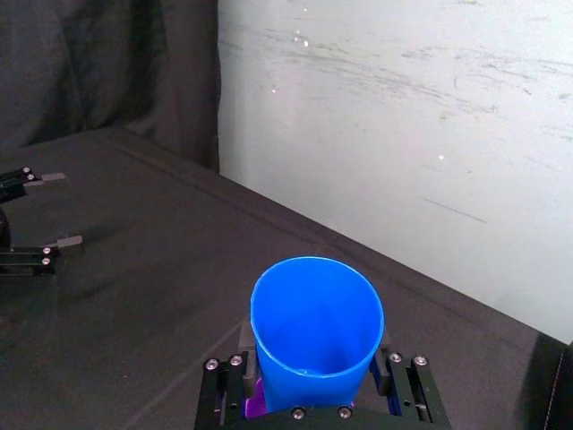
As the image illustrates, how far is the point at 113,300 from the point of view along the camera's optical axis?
0.38 m

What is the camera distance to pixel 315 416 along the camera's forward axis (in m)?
0.12

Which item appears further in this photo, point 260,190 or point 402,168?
point 260,190

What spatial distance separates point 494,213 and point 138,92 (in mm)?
748

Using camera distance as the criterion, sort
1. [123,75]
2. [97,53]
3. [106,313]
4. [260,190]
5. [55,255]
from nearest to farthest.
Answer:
1. [55,255]
2. [106,313]
3. [97,53]
4. [123,75]
5. [260,190]

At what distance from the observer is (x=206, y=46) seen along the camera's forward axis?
2.292ft

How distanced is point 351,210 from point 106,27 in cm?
60.6

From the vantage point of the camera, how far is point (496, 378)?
0.32m

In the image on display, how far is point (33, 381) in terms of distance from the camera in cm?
30.1

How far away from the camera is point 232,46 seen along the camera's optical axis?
83.2 centimetres

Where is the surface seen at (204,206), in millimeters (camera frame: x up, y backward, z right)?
(21, -531, -129)

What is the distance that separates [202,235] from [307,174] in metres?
0.42

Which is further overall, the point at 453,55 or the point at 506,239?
the point at 506,239

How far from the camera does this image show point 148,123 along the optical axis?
2.671 ft

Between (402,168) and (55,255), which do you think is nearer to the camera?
(55,255)

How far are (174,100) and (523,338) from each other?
0.78 metres

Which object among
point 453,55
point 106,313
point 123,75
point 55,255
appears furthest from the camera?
point 123,75

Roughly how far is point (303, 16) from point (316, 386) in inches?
28.11

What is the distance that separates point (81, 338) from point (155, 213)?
0.21 meters

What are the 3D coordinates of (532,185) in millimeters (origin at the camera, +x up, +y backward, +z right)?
(54, -543, 376)

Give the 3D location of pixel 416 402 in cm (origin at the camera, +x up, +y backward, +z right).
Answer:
(-7.4, -14.2, 5.1)

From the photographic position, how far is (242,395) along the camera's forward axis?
14.1 centimetres

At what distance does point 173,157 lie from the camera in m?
0.66
